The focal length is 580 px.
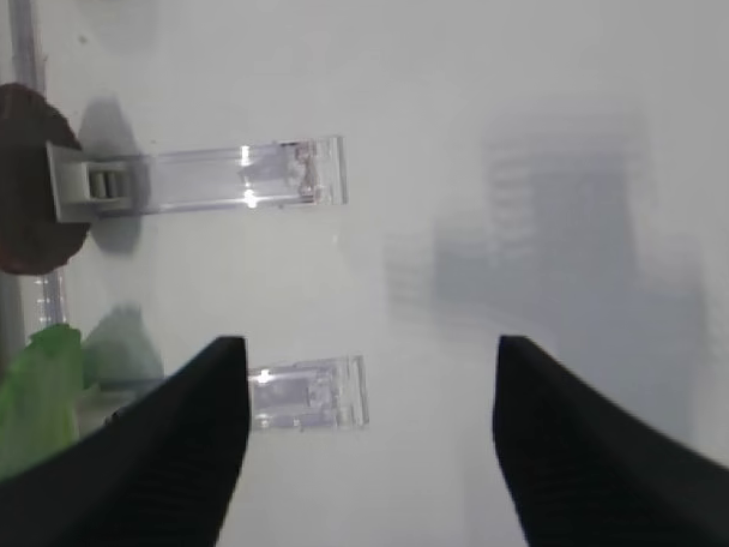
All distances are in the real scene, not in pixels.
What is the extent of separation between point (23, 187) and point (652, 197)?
0.309m

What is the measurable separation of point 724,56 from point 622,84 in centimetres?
5.4

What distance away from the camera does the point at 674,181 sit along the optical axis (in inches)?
12.20

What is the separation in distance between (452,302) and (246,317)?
11.6 centimetres

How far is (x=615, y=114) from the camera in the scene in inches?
12.17

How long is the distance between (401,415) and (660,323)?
149 mm

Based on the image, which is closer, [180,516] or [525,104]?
[180,516]

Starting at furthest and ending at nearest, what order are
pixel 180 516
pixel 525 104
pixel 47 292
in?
pixel 47 292 → pixel 525 104 → pixel 180 516

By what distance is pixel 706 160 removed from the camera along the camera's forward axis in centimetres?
30.8

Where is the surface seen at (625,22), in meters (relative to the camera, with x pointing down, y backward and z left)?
(-0.132, -0.305, -0.137)

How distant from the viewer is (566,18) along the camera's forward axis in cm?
30.6

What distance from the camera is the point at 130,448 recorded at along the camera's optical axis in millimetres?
79

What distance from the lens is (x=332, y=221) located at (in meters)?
0.324

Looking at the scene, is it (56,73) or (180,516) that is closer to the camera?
(180,516)

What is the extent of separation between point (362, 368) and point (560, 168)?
0.506ft

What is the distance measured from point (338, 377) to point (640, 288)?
0.172m

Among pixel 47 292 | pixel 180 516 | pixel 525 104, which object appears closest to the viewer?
pixel 180 516

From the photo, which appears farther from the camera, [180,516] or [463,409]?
[463,409]

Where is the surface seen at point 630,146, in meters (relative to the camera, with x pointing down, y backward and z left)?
(-0.068, -0.310, -0.142)

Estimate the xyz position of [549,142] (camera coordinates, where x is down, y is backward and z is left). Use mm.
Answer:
(-71, -313, -100)

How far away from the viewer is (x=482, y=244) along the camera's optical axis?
32.0 centimetres

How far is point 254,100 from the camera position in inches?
12.65

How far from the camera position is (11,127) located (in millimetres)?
258
